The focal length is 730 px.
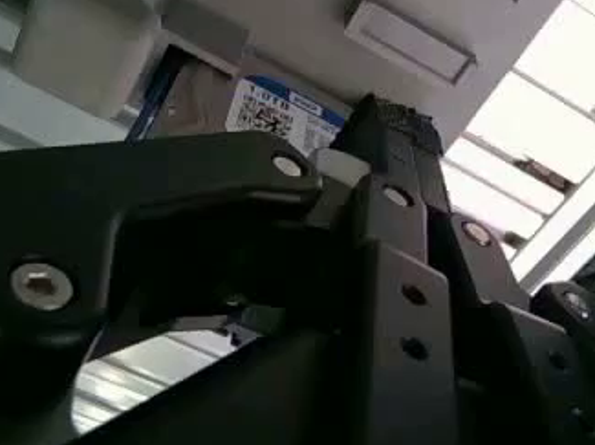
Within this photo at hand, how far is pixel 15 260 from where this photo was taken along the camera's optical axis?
7.4cm

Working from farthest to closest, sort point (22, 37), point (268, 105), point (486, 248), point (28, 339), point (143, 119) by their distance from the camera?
point (268, 105)
point (143, 119)
point (22, 37)
point (486, 248)
point (28, 339)

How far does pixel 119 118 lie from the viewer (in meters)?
0.353

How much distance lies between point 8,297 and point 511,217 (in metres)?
0.332

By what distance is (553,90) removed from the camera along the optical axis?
12.97 inches

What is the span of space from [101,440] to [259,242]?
44mm

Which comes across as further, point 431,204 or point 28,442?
point 431,204

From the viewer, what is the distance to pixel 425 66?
1.010 feet

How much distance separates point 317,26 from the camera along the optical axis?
309 millimetres

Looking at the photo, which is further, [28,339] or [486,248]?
[486,248]

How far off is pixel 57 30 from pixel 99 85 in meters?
0.016

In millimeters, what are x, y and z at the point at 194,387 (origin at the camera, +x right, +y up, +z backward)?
(-10, -17, -77)

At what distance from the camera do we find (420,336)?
0.283 ft

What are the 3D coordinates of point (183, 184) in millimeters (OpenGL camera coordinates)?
(-15, 5, -98)

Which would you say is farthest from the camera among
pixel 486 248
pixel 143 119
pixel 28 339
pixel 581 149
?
pixel 581 149

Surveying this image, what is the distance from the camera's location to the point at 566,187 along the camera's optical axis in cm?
36.3

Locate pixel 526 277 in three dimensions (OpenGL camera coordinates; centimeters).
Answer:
(12.6, -3.0, -39.5)

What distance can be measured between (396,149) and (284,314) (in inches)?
1.96

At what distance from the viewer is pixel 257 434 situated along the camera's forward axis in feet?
0.244

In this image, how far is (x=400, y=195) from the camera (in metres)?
0.123

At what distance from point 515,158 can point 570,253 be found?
6.8cm

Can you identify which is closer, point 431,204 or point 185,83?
point 431,204
